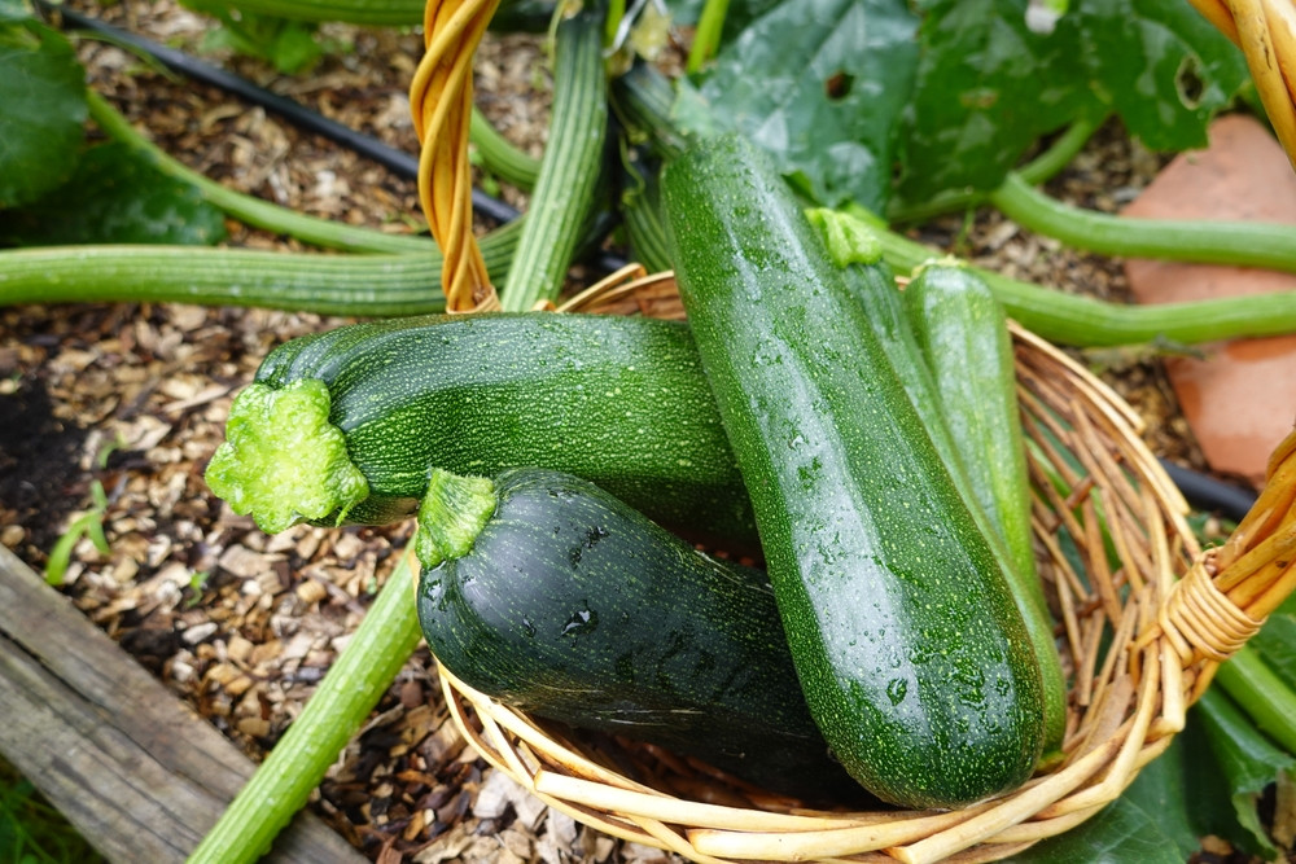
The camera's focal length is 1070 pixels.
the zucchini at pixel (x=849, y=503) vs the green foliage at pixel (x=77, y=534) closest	zucchini
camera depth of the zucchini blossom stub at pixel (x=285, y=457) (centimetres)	32.6
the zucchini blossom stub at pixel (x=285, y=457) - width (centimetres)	5.0
